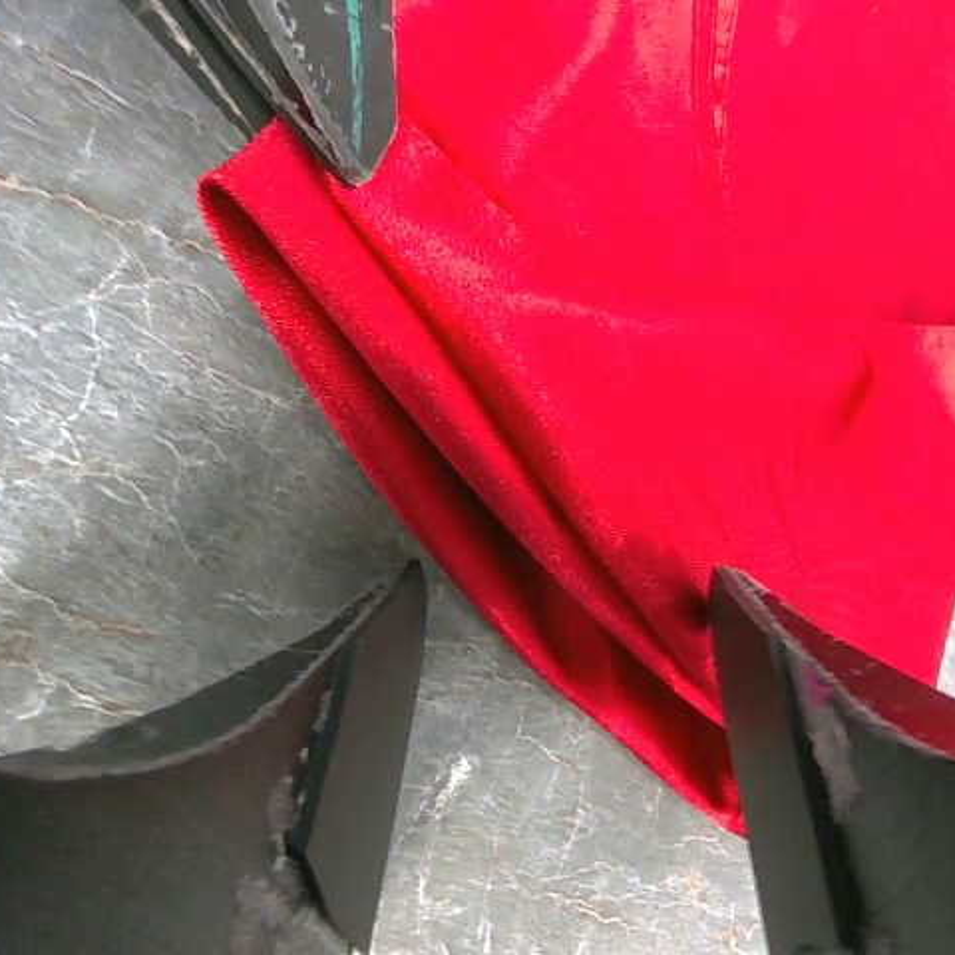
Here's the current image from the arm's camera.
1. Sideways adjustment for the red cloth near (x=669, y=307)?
right by 2.5 cm
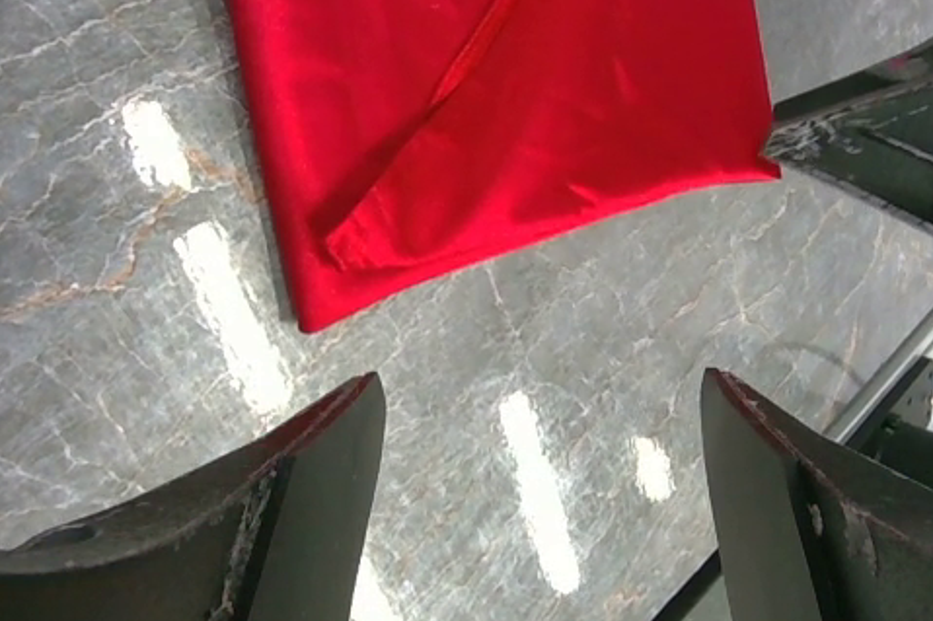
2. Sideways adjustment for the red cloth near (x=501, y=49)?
left by 1.3 cm
